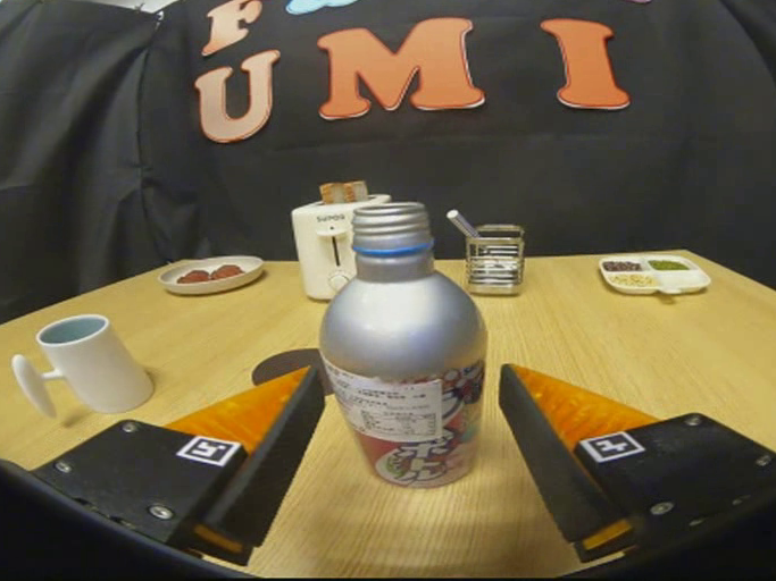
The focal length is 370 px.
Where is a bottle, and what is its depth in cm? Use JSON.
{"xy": [403, 351], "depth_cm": 13.9}
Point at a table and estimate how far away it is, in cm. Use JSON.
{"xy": [684, 358], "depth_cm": 27.5}
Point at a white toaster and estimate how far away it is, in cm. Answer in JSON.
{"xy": [328, 249], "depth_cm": 53.3}
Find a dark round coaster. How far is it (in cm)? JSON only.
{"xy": [284, 363], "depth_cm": 36.1}
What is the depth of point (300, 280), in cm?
68.7
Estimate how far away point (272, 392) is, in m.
0.133
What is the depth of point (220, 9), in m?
0.827
